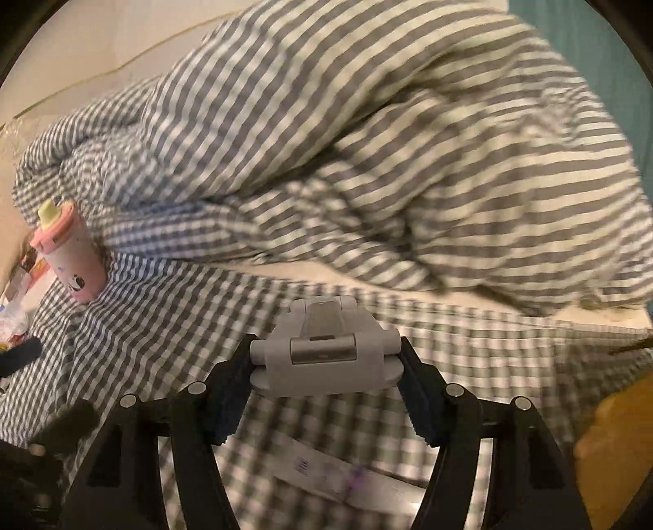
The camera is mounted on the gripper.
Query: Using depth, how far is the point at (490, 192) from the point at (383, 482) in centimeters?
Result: The distance is about 21.1 cm.
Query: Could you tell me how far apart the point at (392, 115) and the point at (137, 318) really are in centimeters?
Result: Roughly 32.0 cm.
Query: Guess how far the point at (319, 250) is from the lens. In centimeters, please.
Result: Roughly 26.4 cm from the viewpoint.
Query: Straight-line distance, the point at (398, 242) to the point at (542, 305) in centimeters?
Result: About 16.3 cm.
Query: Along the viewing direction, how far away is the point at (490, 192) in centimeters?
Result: 14.6 cm.
